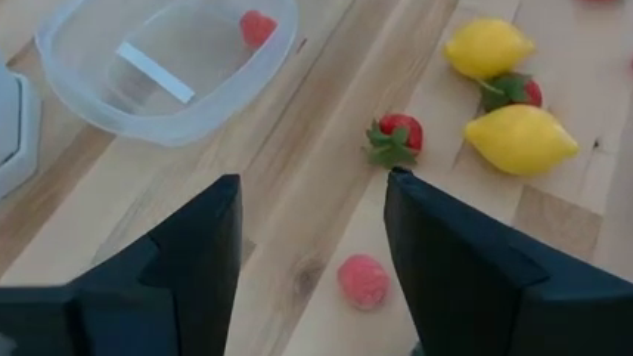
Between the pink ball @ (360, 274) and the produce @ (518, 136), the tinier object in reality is the pink ball.
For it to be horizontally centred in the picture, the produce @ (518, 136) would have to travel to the left.
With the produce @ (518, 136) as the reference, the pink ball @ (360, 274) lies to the left in the picture.
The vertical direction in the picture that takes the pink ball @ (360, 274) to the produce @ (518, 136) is up.
